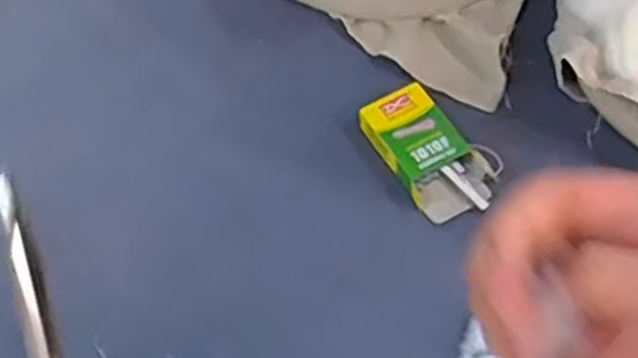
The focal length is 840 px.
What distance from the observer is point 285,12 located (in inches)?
41.78

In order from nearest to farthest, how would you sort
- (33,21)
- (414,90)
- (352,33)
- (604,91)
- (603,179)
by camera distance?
(603,179) → (604,91) → (414,90) → (352,33) → (33,21)

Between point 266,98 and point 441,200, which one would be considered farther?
point 266,98

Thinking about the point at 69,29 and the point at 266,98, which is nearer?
the point at 266,98

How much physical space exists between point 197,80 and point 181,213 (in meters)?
0.170

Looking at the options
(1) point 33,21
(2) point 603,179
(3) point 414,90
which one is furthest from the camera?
(1) point 33,21

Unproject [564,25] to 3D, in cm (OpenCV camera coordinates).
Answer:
(27.4, -17.2, 93.7)

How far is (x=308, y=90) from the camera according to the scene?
97.0 centimetres

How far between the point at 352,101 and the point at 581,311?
68.5 centimetres

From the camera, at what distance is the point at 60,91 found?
1048 mm

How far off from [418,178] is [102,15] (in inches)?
19.89

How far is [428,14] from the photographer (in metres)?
1.033

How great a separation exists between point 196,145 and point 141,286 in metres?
0.177

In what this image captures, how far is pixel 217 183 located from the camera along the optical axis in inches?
37.46

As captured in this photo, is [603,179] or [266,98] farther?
[266,98]

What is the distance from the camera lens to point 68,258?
36.09 inches

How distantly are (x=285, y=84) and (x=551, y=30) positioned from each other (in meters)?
0.310

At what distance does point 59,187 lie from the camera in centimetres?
97.2

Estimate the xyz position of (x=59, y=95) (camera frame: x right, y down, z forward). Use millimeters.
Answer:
(-321, -103, 1042)

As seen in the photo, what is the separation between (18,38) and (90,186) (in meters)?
0.292

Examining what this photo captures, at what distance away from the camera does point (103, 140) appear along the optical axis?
0.995 metres

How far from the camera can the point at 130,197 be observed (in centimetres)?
95.9

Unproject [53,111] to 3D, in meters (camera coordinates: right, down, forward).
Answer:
(-0.323, -0.082, 1.029)
